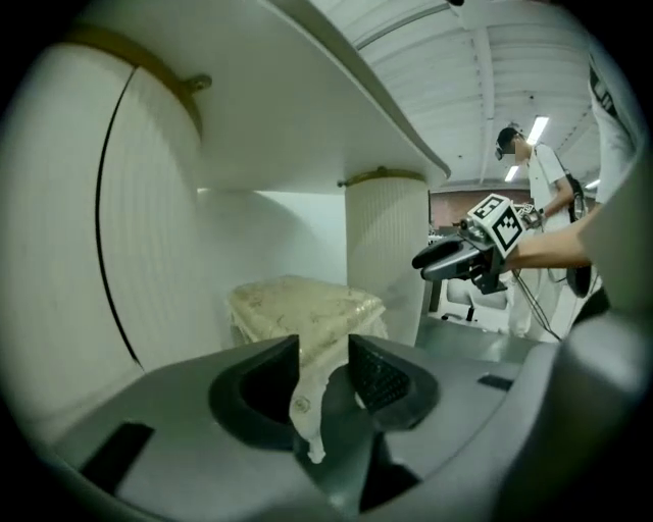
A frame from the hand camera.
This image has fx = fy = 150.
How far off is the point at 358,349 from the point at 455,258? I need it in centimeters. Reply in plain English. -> The point at 358,349 lies at a distance from the point at 455,258 of about 22.7cm.
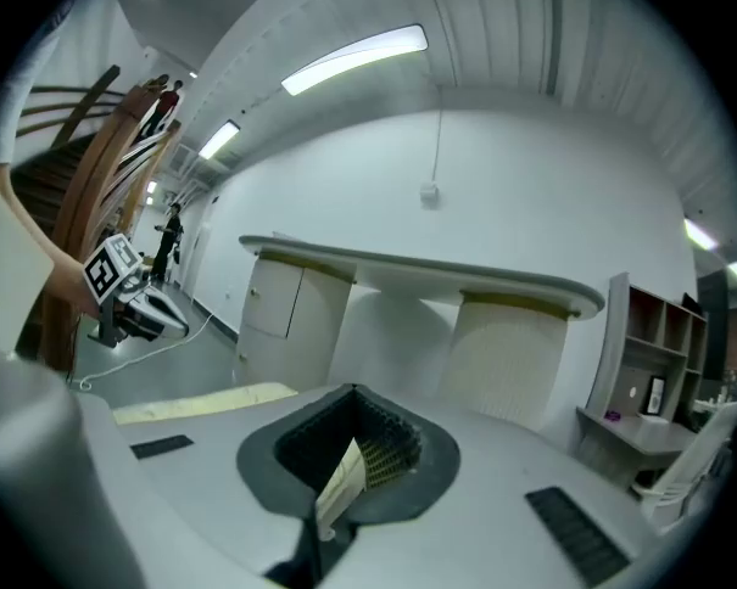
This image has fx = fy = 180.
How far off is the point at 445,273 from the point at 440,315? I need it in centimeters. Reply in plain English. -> The point at 445,273 lies at a distance from the point at 440,315 of about 50.9cm.
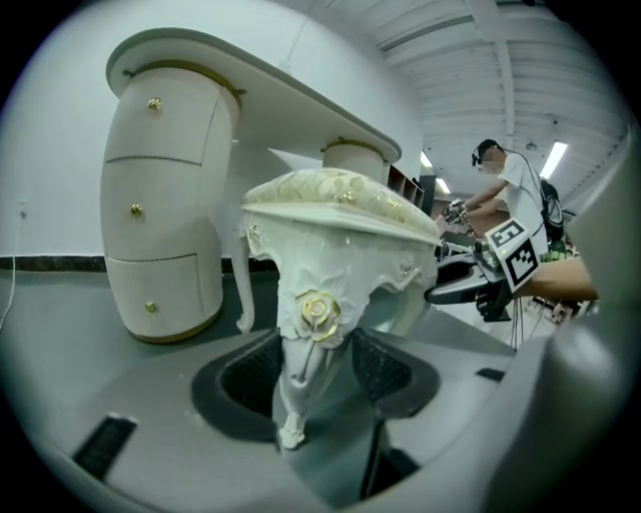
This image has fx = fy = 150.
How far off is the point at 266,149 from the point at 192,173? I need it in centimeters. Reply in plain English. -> The point at 266,149 lies at a distance from the point at 192,173 of about 60.0cm.
